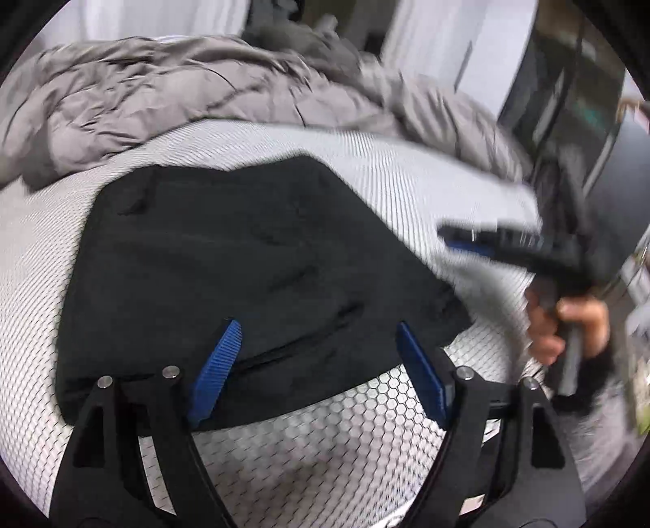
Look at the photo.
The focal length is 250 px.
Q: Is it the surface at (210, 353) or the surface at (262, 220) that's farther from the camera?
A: surface at (262, 220)
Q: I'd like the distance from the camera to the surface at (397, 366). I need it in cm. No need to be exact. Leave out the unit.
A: 21
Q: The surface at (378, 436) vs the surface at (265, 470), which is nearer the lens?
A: surface at (265, 470)
